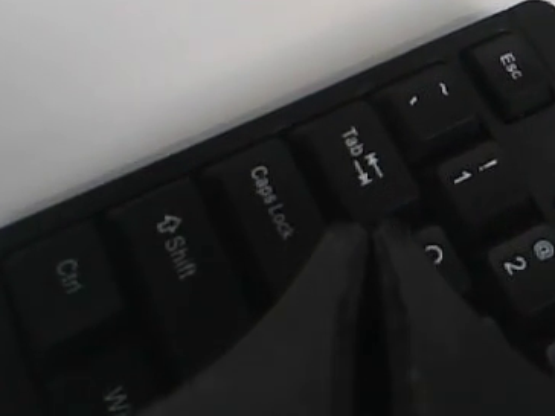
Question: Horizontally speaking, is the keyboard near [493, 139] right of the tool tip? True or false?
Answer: True.

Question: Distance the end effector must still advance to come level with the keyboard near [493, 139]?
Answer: About 3.7cm, forward only.

